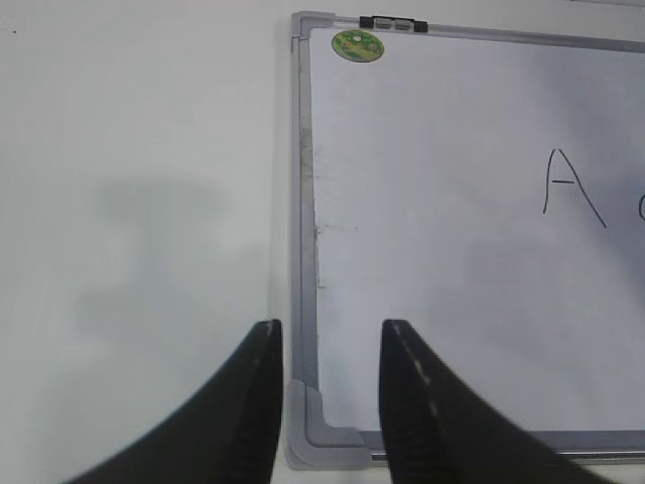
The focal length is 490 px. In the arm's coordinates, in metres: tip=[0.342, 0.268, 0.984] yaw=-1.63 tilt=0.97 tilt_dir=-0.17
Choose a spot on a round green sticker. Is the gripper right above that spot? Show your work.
Round green sticker: at (357, 45)
Where the gripper would land: (274, 467)
Error right in the image ≈ 0.057 m
Error up in the image ≈ 0.369 m
Image right, in the arm's axes = (cos(yaw), sin(yaw)) = (cos(-1.63), sin(-1.63)) = (-0.059, -0.998)
Image up, in the arm's axes = (-sin(yaw), cos(yaw)) = (0.998, -0.059)
Move = error right · image right + error up · image up = 0.057 · (-0.059, -0.998) + 0.369 · (0.998, -0.059) = (0.365, -0.079) m
Target = tip + move = (0.342, 0.268) + (0.365, -0.079) = (0.707, 0.189) m
Distance to move = √(0.365² + (-0.079)²) = 0.373 m
Lined up (within 0.02 m)? 0.373 ≥ 0.02, so no
